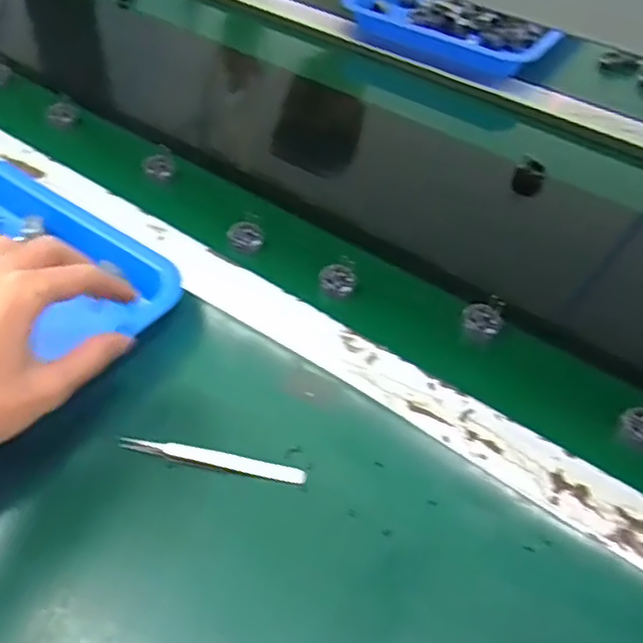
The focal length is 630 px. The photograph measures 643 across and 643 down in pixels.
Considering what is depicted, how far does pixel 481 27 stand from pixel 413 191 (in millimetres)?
355

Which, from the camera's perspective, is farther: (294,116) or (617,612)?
(294,116)

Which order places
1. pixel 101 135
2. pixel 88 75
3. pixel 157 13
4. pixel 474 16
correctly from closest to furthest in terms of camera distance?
pixel 101 135 < pixel 474 16 < pixel 88 75 < pixel 157 13

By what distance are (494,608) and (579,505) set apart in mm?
88

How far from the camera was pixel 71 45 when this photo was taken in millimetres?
1161

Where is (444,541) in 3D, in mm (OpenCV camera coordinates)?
(71, 127, 361)

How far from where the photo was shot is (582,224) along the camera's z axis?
1052 mm

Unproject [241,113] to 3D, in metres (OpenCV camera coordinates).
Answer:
(-0.178, -0.464, 1.397)

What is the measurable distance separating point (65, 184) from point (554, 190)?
0.797 meters

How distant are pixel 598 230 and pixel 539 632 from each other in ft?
2.833

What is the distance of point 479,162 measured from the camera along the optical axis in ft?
3.526

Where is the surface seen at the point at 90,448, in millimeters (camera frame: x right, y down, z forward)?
(-145, 80, 392)

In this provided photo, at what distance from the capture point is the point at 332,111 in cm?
138.4

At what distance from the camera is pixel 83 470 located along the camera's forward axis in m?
0.382

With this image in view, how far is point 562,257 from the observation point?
42.53 inches

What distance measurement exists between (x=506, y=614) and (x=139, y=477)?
0.222 meters

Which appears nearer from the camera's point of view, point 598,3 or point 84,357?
point 84,357

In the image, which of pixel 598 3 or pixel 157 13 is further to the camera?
pixel 157 13

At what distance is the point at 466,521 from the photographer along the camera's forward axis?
37.0 cm

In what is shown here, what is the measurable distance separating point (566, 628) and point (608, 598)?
1.21 inches

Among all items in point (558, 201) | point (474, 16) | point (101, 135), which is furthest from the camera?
point (558, 201)

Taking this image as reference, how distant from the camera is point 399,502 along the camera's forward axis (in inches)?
14.71

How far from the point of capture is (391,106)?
1.234m
